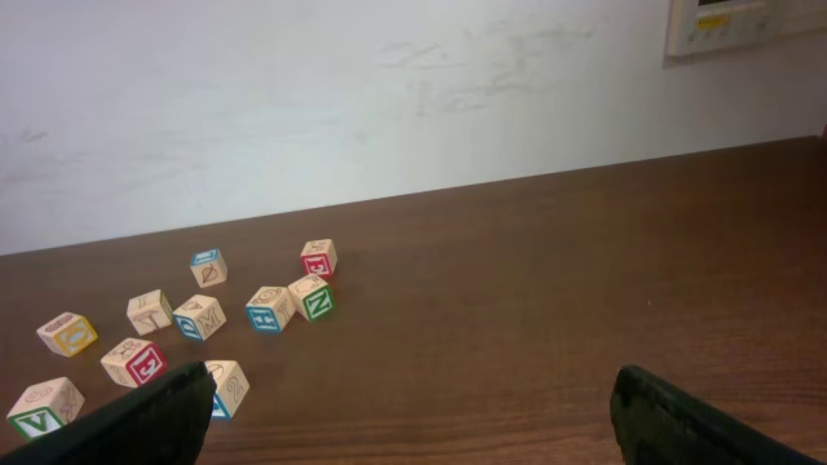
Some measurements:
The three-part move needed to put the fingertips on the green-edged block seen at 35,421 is 29.0 centimeters to the left, 19.6 centimeters down and 15.7 centimeters forward.
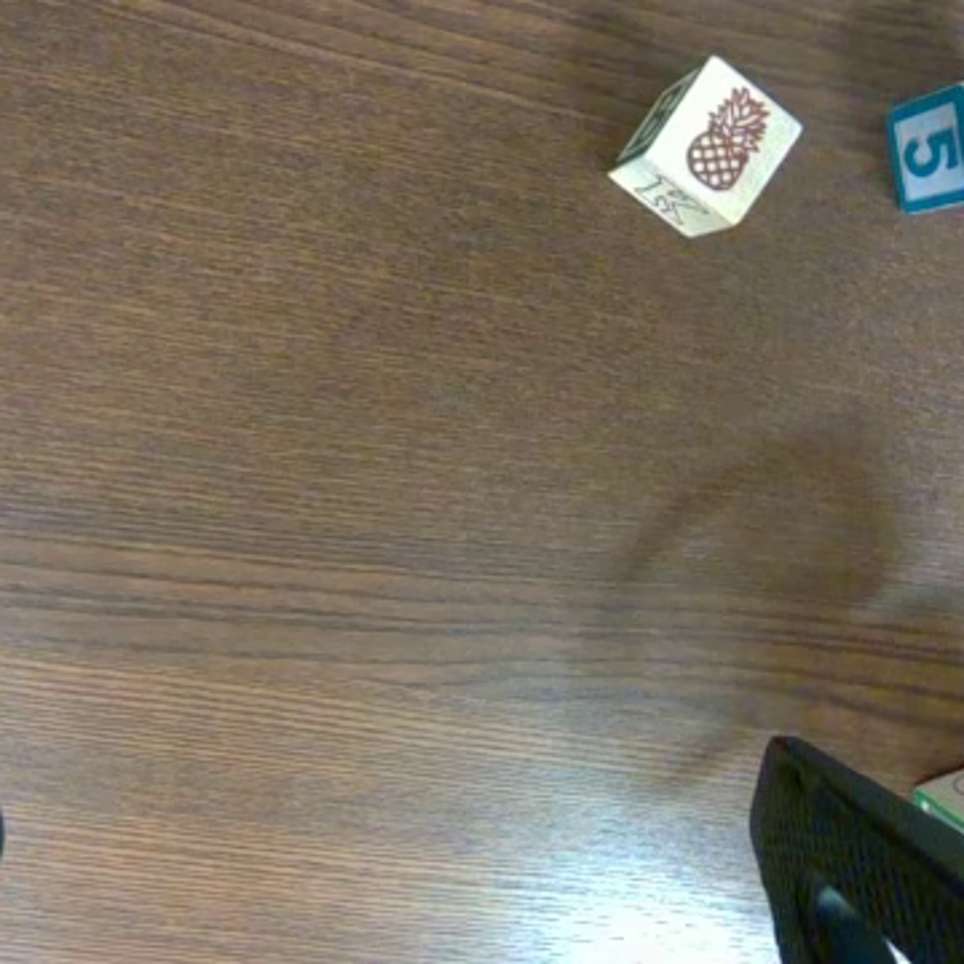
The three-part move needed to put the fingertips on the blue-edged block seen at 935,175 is 15.3 centimeters to the right, 4.4 centimeters up and 18.0 centimeters forward.
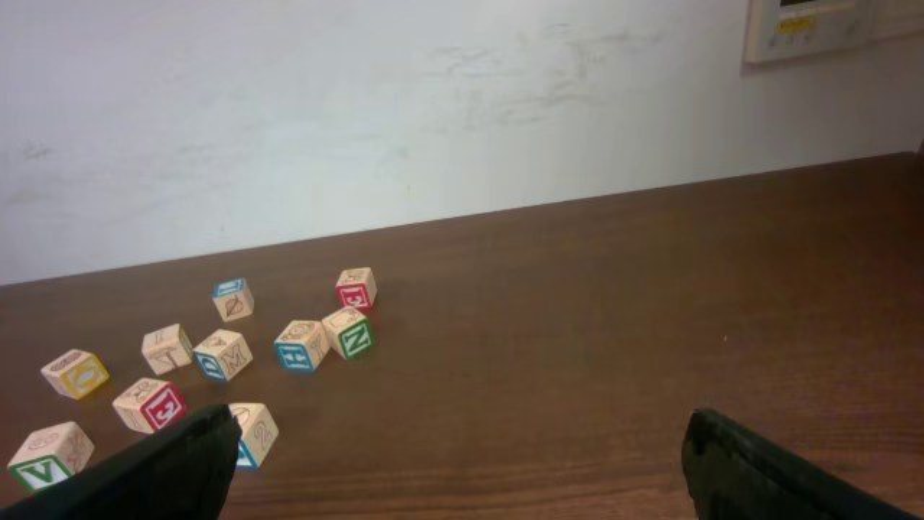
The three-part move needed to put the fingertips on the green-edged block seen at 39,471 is 29.0 centimeters to the left, 19.6 centimeters down and 15.7 centimeters forward.
